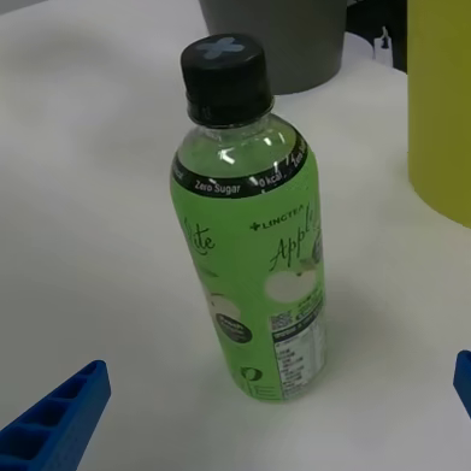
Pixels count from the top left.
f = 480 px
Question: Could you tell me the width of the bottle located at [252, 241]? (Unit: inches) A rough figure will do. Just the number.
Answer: 2

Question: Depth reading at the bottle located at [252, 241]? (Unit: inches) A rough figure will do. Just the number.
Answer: 7

